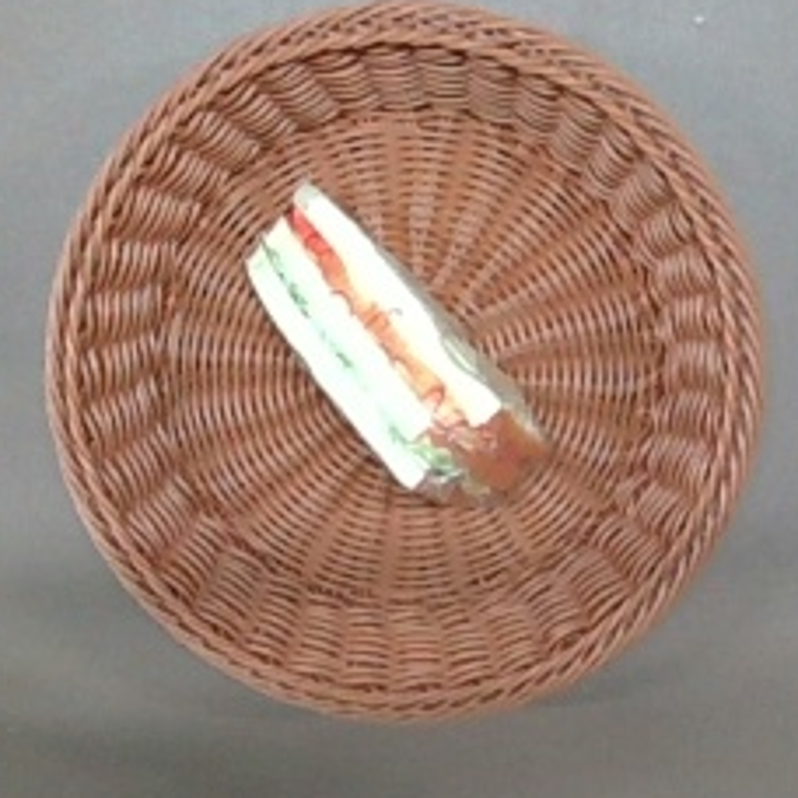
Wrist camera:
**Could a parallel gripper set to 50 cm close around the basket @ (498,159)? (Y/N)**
Y

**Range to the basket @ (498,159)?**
~57.3 cm

